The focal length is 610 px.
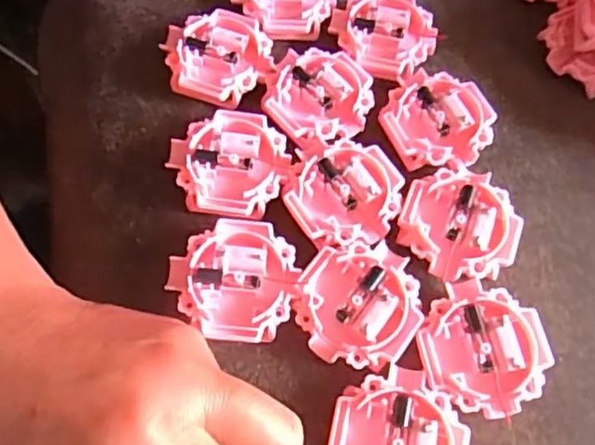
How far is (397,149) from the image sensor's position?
0.30 meters

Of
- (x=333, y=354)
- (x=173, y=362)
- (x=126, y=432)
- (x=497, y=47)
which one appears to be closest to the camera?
(x=126, y=432)

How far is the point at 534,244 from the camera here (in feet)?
0.94

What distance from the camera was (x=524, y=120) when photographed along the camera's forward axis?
317 mm

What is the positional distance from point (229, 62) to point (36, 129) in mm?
486

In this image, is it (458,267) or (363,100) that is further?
(363,100)

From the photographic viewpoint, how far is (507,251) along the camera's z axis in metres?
0.27

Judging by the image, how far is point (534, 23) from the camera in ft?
1.11

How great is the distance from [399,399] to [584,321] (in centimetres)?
9.6

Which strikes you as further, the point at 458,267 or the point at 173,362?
the point at 458,267

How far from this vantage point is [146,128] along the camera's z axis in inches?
11.94

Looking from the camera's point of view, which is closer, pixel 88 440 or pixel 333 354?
pixel 88 440

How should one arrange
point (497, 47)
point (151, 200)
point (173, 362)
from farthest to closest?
point (497, 47)
point (151, 200)
point (173, 362)

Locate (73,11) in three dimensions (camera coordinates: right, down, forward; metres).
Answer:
(-0.127, -0.120, 0.344)

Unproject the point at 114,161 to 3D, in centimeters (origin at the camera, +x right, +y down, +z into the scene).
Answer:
(-9.0, -3.0, 30.1)

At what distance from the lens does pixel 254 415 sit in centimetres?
20.0

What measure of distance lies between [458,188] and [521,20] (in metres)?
0.13

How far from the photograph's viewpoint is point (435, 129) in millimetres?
299

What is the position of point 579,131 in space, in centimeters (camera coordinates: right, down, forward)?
(14.8, -4.8, 31.9)

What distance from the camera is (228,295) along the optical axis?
262 mm

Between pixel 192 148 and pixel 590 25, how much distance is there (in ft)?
0.68

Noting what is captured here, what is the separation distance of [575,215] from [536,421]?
0.333ft

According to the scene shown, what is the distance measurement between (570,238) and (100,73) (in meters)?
0.25
